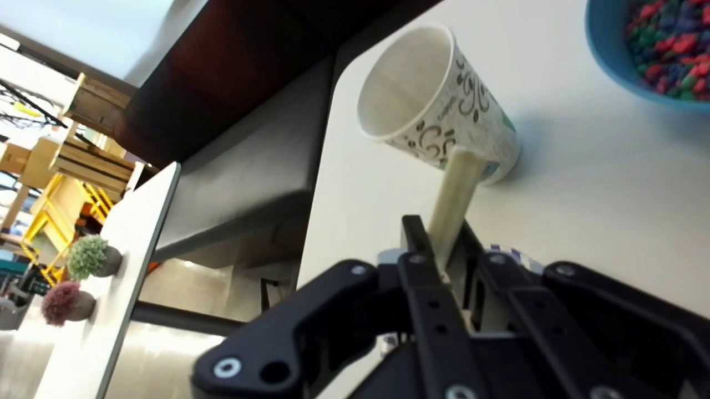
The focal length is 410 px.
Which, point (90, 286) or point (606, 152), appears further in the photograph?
point (90, 286)

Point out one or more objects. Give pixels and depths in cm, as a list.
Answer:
- pale stick (457,193): 14.4 cm

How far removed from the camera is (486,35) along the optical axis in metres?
0.40

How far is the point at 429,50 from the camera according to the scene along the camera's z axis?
0.30 metres

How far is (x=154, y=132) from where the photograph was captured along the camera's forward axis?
6.111 feet

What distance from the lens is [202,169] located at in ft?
5.88

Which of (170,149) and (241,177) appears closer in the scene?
(241,177)

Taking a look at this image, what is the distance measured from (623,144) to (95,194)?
11.133ft

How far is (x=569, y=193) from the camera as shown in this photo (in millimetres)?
284

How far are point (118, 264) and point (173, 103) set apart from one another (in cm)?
75.6

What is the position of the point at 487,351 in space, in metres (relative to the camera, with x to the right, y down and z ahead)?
(0.029, 0.034, 0.091)

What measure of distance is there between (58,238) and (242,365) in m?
4.60

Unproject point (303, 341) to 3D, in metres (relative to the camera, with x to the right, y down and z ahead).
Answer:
(-0.013, 0.033, 0.094)

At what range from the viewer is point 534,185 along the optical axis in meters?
0.31

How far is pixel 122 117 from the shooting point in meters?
1.85

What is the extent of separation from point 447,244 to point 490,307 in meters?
0.04

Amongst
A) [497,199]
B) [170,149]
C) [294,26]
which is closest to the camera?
[497,199]

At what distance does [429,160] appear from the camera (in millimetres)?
299
